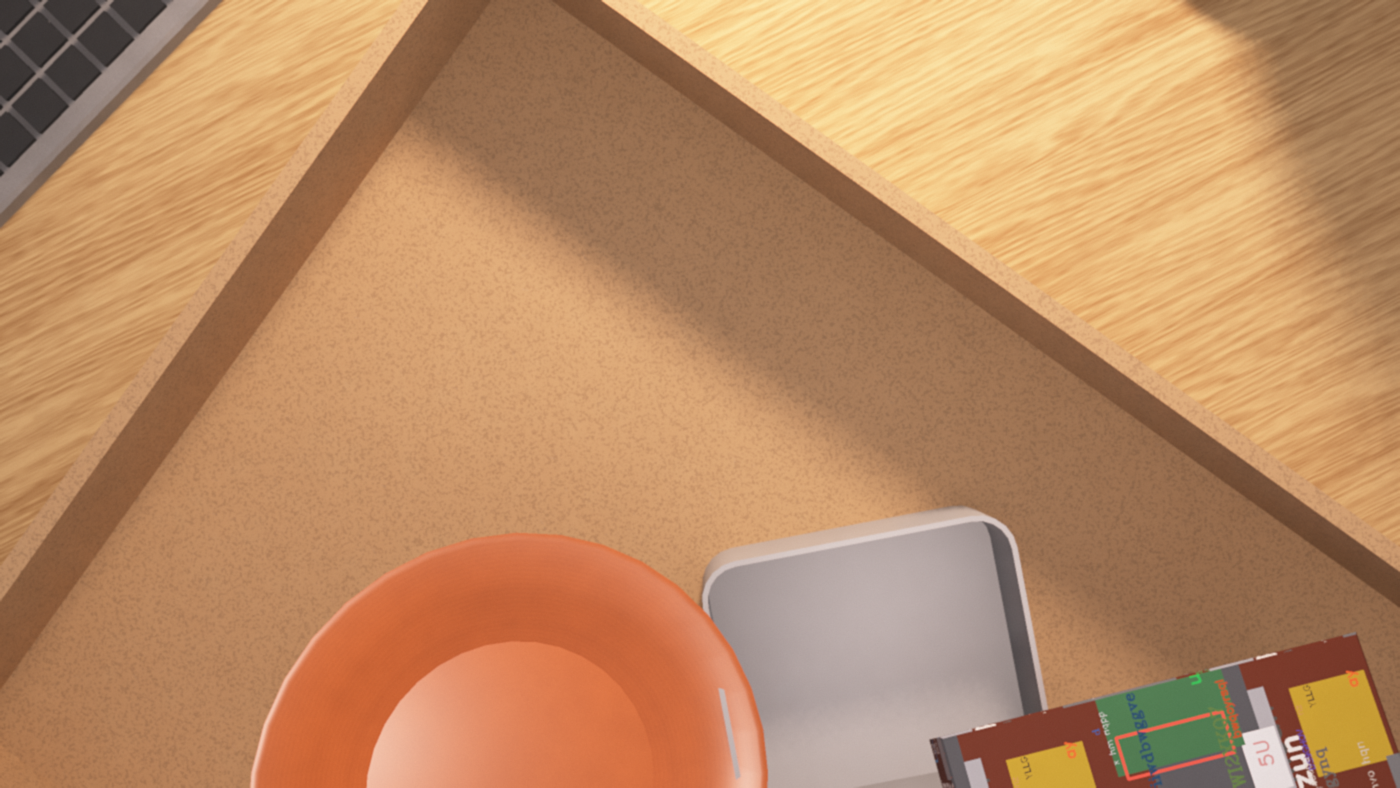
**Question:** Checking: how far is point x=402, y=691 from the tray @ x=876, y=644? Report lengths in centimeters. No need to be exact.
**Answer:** 20

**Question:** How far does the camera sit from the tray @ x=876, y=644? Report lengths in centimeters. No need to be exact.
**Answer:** 62

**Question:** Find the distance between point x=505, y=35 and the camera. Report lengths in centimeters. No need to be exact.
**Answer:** 62

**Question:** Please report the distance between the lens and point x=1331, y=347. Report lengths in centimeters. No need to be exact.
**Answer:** 62

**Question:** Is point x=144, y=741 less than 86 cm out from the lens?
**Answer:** yes

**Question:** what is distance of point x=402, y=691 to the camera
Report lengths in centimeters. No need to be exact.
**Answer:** 55

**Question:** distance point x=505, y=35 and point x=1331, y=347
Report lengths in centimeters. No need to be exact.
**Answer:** 37

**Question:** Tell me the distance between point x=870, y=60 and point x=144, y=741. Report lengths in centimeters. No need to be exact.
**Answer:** 41

